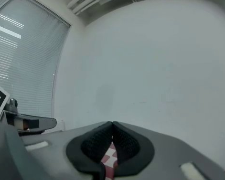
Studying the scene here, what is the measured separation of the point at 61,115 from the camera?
768 mm

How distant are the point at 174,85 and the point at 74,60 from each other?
1247 mm

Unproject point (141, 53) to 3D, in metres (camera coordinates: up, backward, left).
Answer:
(0.332, -0.580, -0.264)

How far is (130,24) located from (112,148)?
123.1 centimetres

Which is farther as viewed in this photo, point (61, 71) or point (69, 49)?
point (69, 49)

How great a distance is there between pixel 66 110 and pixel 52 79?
0.412 metres

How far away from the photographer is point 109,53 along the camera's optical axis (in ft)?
2.435

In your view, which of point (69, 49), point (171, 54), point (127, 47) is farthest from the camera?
point (69, 49)

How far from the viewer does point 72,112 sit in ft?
2.944

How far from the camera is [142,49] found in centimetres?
58.0

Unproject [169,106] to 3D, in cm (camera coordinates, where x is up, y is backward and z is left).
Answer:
(-12.4, -44.3, -41.9)

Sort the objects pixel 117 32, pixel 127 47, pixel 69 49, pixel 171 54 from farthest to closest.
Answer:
pixel 69 49, pixel 117 32, pixel 127 47, pixel 171 54

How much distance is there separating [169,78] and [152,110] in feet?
0.903

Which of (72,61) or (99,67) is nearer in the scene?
(99,67)

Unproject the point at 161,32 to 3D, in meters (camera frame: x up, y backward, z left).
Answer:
(0.551, -0.497, -0.478)

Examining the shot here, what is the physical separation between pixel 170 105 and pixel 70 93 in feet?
3.615

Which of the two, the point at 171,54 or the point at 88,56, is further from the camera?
the point at 88,56

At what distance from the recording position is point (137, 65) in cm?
58.8

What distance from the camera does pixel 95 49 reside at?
2.818 ft

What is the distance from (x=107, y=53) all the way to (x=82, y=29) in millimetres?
975

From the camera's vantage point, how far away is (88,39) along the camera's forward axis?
3.193 feet

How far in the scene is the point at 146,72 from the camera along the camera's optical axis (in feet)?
1.805

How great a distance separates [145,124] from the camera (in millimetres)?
507
